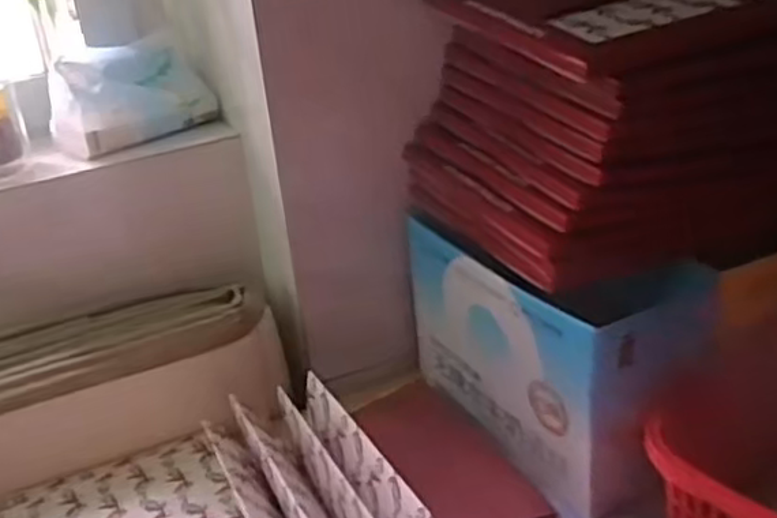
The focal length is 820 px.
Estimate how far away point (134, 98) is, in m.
0.689
